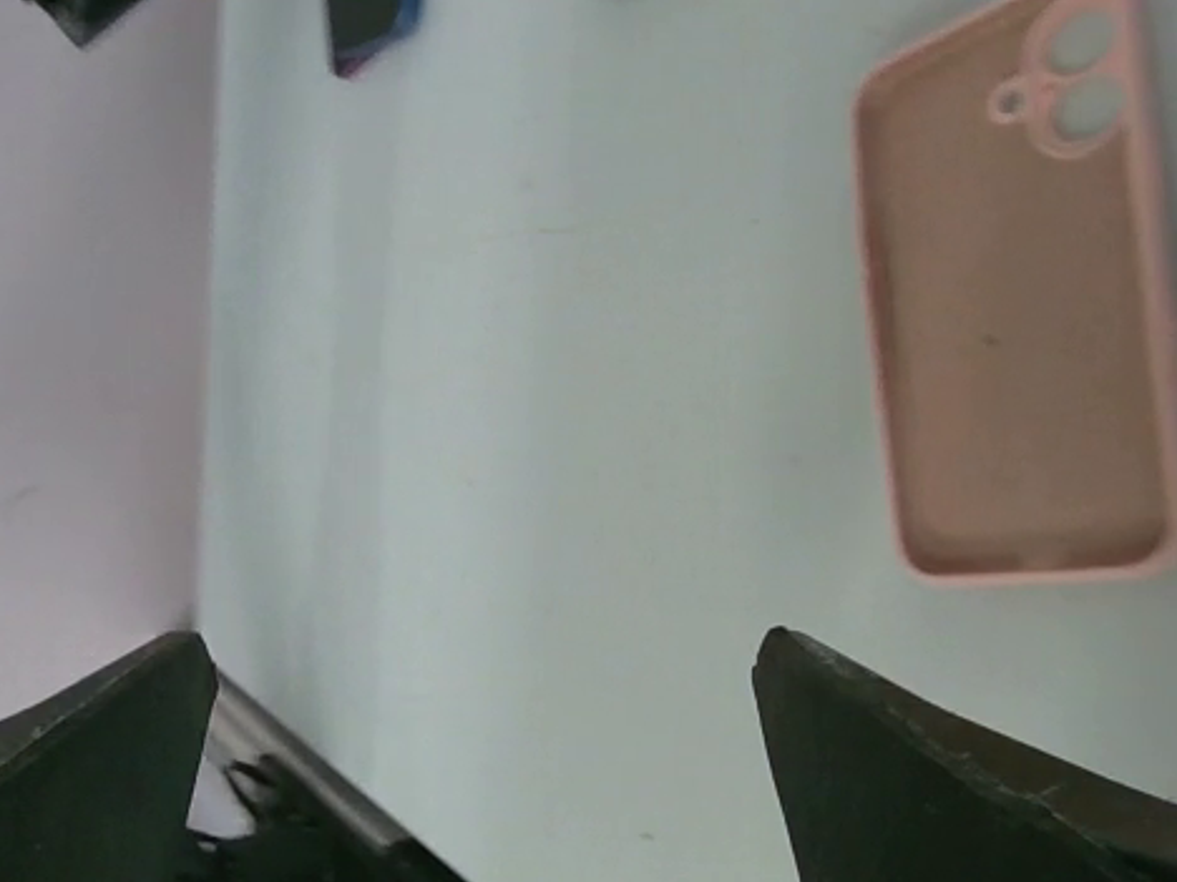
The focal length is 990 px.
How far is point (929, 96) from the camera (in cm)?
28.0
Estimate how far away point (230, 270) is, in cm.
68.1
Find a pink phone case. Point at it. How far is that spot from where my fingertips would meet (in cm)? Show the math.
Where the fingertips would meet: pixel (468, 629), depth ≈ 14.9 cm
Pink phone case: pixel (1032, 310), depth ≈ 25.9 cm
Ahead = object depth - fingertip depth = 25.9 - 14.9 = 11.0 cm
Right of the fingertips ≈ 14.8 cm
Down from the fingertips ≈ -7.1 cm
Distance = sqrt(ahead^2 + right^2 + down^2) = sqrt(11.0^2 + 14.8^2 + (-7.1)^2) = 19.8 cm
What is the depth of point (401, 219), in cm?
51.0
